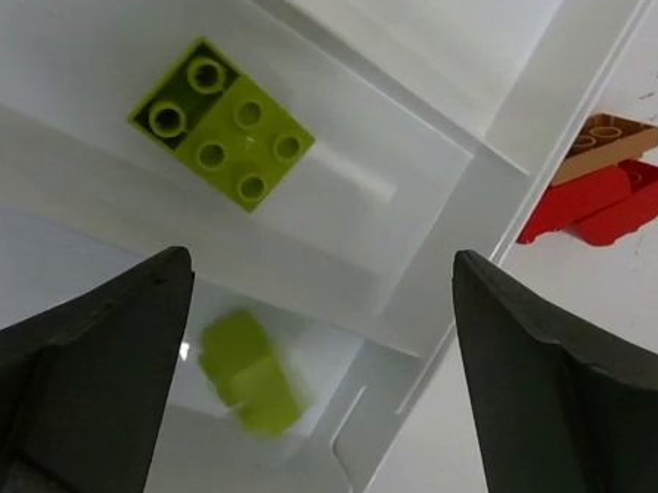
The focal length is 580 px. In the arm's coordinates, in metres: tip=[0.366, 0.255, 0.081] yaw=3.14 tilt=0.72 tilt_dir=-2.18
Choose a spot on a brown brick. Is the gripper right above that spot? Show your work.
Brown brick: at (605, 151)
Where the gripper would land: (249, 197)
Error right in the picture ≈ 0.146 m
Error up in the picture ≈ 0.006 m
Picture right, in the arm's axes = (cos(yaw), sin(yaw)) = (cos(3.14), sin(3.14)) = (-1.000, 0.002)
Picture up, in the arm's axes = (-sin(yaw), cos(yaw)) = (-0.002, -1.000)
Move = error right × picture right + error up × picture up = 0.146 × (-1.000, 0.002) + 0.006 × (-0.002, -1.000) = (-0.146, -0.006) m
Target = tip + move = (0.366, 0.255) + (-0.146, -0.006) = (0.220, 0.249) m
Distance to move = √((-0.146)² + (-0.006)²) = 0.146 m
Lined up (within 0.02 m)? 0.146 ≥ 0.02, so no
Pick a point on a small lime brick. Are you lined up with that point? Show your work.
Small lime brick: at (253, 372)
Where the gripper would land: (249, 197)
Error right in the picture ≈ -0.008 m
Error up in the picture ≈ -0.056 m
Picture right, in the arm's axes = (cos(yaw), sin(yaw)) = (cos(3.14), sin(3.14)) = (-1.000, 0.002)
Picture up, in the arm's axes = (-sin(yaw), cos(yaw)) = (-0.002, -1.000)
Move = error right × picture right + error up × picture up = -0.008 × (-1.000, 0.002) + (-0.056) × (-0.002, -1.000) = (0.008, 0.056) m
Target = tip + move = (0.366, 0.255) + (0.008, 0.056) = (0.374, 0.311) m
Distance to move = √(0.008² + 0.056²) = 0.057 m
Lined up (within 0.02 m)? 0.057 ≥ 0.02, so no
